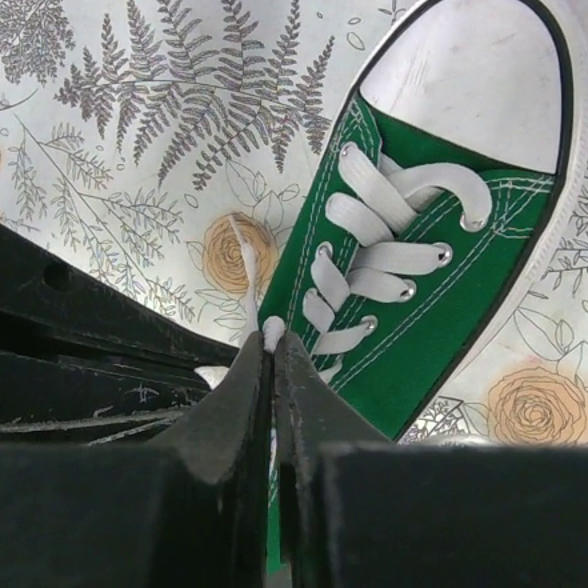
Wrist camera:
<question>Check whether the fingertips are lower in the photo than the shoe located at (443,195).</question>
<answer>Yes.</answer>
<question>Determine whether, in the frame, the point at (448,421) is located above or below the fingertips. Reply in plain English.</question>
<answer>The point at (448,421) appears below the fingertips in the frame.</answer>
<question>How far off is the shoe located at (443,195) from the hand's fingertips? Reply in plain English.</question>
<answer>Roughly 8.3 cm.</answer>
